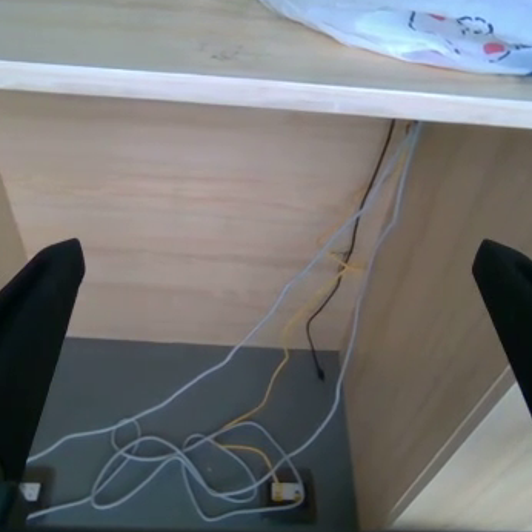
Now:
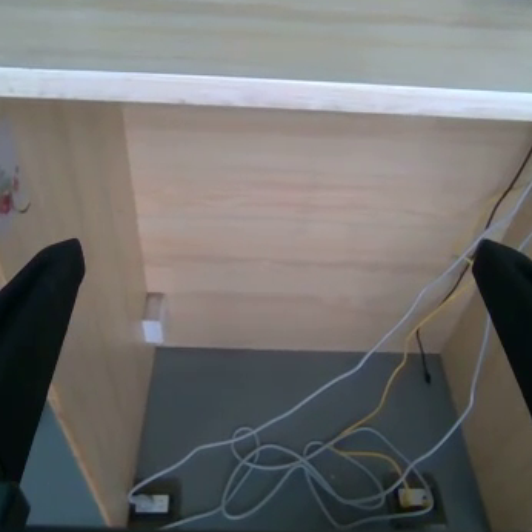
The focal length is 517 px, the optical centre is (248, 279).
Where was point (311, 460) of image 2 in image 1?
[188, 452]
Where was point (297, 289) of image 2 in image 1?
[182, 282]
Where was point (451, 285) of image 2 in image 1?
[333, 281]
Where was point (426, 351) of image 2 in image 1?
[318, 347]
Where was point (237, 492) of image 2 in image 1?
[109, 482]
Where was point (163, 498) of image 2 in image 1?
[34, 487]
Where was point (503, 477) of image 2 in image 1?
[368, 473]
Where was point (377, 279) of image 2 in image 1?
[260, 273]
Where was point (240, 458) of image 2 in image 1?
[118, 449]
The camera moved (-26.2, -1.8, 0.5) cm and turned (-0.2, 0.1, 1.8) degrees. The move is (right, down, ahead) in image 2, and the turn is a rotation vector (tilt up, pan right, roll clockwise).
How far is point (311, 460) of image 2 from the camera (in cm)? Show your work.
Match in image 1: (188, 452)
Lens distortion: small
Without the rotation = (188, 452) rotated by (0.2, -0.1, -1.8) degrees = (193, 452)
Shift in x = 193 - 311 = -118 px
Pixels from centre = 193 - 248 = -55 px
Depth = (focal length × move right - pixels from centre × move ahead) / shift = (517 × (-26.2) - (-55) × 0.5) / (-118) = (-13545.4 - (-27.5)) / (-118) = -13517.9 / (-118) = 114.6 cm
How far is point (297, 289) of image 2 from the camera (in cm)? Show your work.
Match in image 1: (182, 282)
Lens distortion: small
Without the rotation = (182, 282) rotated by (0.2, -0.1, -1.8) degrees = (181, 282)
Shift in x = 181 - 297 = -116 px
Pixels from centre = 181 - 248 = -67 px
Depth = (focal length × move right - pixels from centre × move ahead) / shift = (517 × (-26.2) - (-67) × 0.5) / (-116) = (-13545.4 - (-33.5)) / (-116) = -13511.9 / (-116) = 116.5 cm
